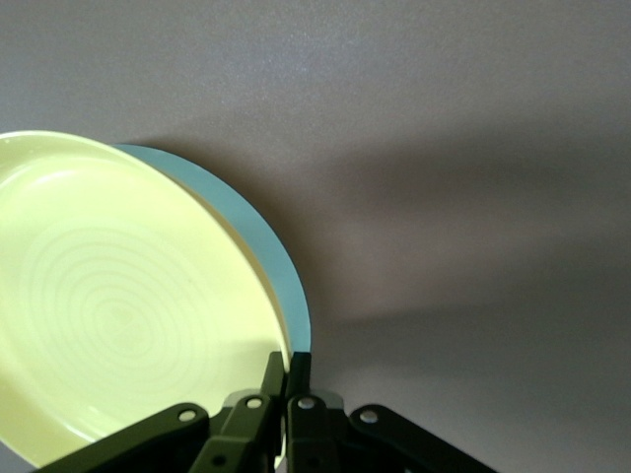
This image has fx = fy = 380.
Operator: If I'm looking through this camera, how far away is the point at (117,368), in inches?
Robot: I'd say 7.9 in.
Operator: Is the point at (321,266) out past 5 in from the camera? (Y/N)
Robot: Y.
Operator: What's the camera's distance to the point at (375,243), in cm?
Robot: Maybe 17.0 cm.
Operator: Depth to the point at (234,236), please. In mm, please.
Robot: That's 143 mm.
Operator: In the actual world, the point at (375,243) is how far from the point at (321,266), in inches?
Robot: Somewhere around 1.1 in.
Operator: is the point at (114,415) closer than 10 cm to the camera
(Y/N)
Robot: N.
